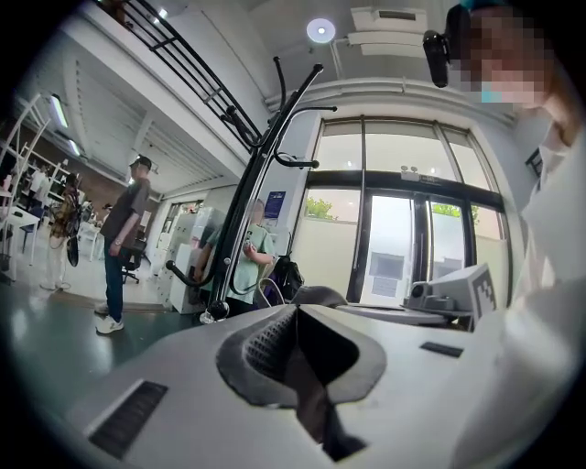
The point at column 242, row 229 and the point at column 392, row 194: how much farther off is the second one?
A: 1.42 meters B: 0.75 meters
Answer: A
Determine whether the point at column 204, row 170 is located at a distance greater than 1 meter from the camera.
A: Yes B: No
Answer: A
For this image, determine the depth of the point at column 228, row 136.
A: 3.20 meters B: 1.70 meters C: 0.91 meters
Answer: B
